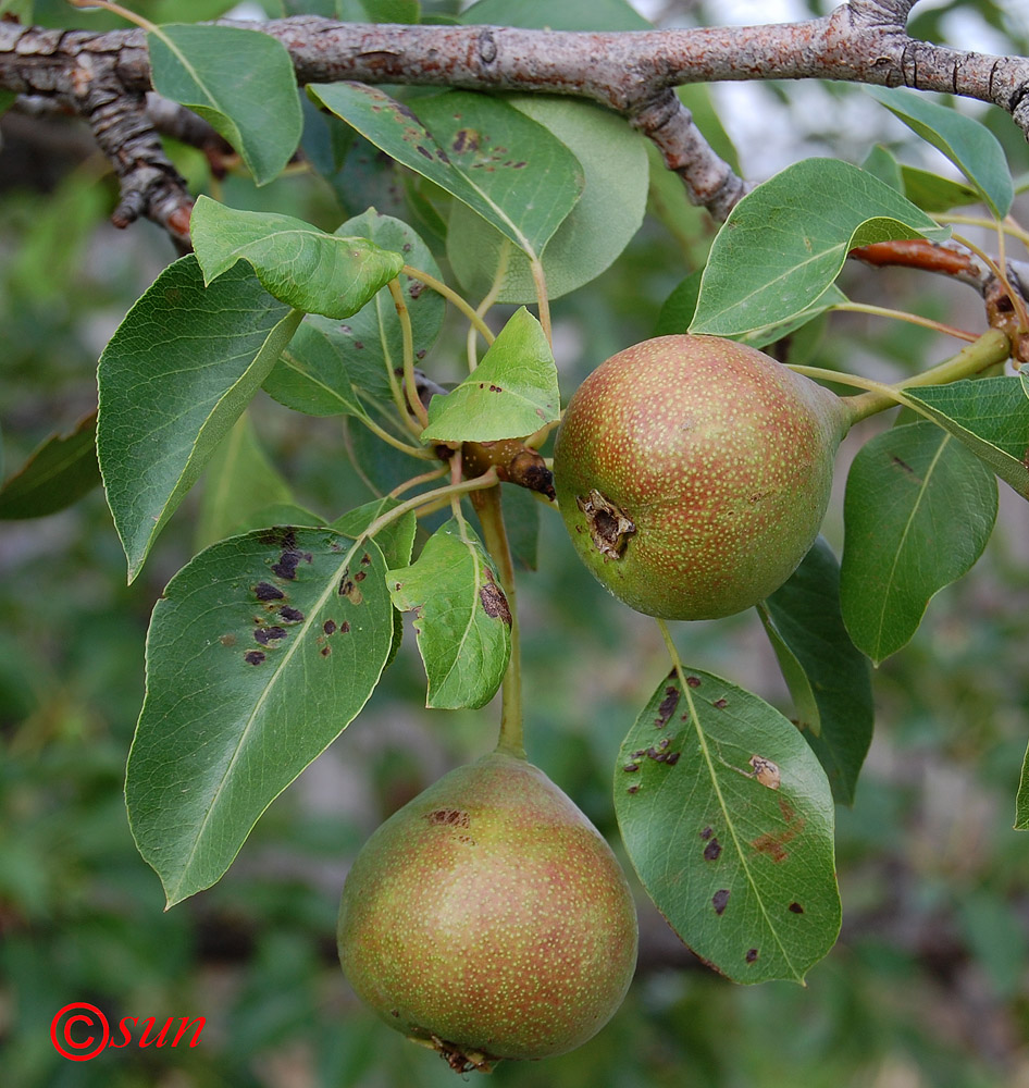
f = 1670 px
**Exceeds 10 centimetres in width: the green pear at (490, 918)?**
No.

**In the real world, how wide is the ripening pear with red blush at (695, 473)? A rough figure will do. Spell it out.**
Five centimetres.

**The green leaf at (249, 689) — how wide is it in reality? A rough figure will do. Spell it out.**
Four centimetres.

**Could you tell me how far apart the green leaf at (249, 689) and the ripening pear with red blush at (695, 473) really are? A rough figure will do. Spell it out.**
Eight centimetres.

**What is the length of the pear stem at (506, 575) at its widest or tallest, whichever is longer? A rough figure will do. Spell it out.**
Five centimetres.

